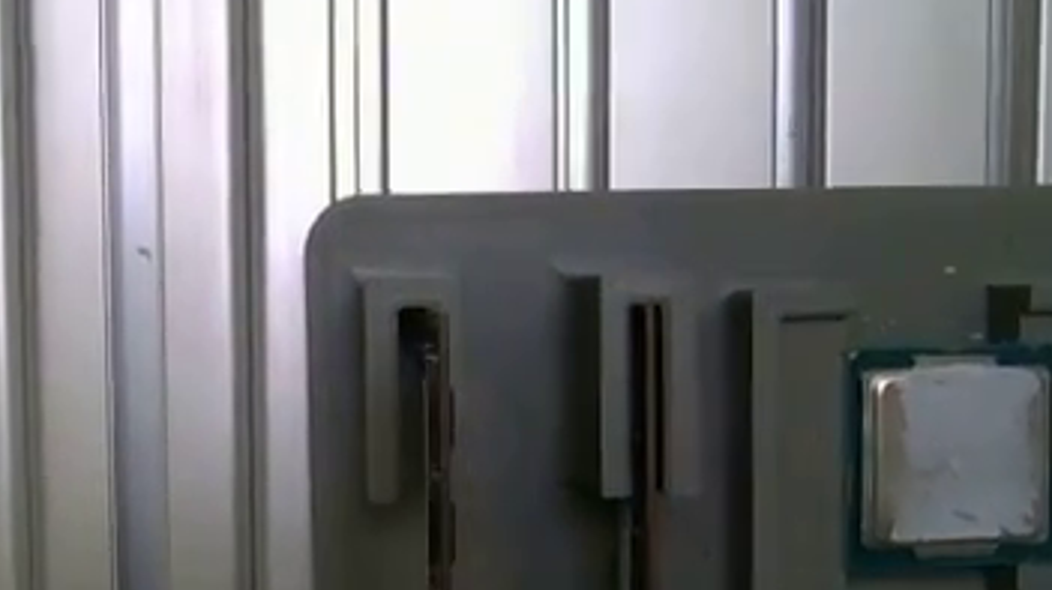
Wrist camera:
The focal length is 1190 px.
Input: To move the square silver processor chip at (957, 426) farther from the middle of the picture, which way would it have to go, left or right?
A) right
B) left
Output: A
Input: Which image direction, left or right, takes a centred tool toward the square silver processor chip at (957, 426)?
A) left
B) right
Output: B
